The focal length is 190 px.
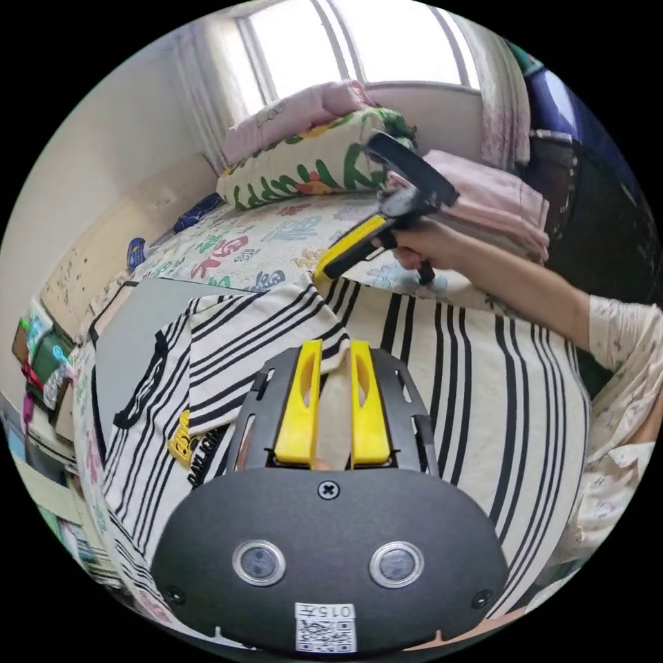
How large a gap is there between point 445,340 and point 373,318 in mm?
99

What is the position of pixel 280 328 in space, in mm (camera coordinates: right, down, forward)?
(-81, -14, 276)

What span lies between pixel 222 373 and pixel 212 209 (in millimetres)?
1739

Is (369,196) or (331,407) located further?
(369,196)

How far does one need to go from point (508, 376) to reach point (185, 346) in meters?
0.51

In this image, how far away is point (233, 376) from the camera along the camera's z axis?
0.24m

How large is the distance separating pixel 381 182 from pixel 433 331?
24.23 inches

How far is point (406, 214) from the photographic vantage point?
0.20 meters

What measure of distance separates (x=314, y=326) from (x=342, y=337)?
0.148 feet

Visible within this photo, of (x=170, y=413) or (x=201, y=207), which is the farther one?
(x=201, y=207)

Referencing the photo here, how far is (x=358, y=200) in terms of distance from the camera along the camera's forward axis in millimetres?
580

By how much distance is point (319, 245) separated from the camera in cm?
42.8

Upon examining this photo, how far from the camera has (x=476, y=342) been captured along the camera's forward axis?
0.21 metres

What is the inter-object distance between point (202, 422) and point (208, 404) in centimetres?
2.7

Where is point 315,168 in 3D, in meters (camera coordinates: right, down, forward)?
(-0.075, -0.633, 0.563)

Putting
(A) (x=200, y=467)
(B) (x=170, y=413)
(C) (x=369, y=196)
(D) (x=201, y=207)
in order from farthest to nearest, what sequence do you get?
(D) (x=201, y=207) > (C) (x=369, y=196) > (B) (x=170, y=413) > (A) (x=200, y=467)

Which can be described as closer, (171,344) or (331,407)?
(331,407)

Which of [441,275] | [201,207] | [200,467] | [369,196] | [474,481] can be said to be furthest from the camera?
[201,207]

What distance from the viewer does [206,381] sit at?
0.25m

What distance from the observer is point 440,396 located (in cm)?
18.6

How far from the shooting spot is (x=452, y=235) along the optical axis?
214mm

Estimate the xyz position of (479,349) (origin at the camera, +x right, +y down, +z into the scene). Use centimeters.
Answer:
(18.2, 1.5, 20.6)

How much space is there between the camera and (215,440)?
0.640ft
